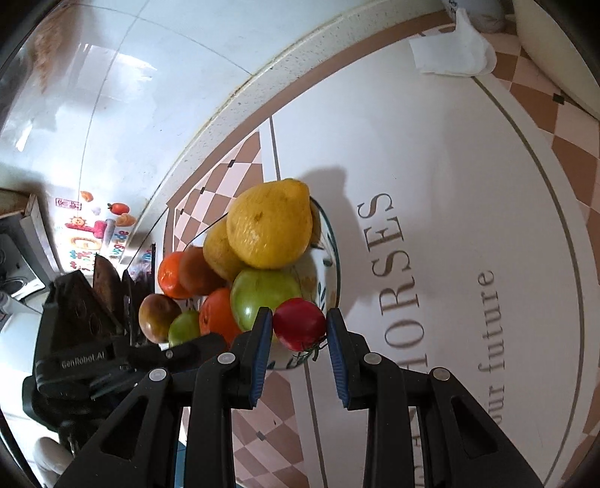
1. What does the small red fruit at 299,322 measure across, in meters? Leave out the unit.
0.027
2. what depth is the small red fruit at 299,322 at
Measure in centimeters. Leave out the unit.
11.2
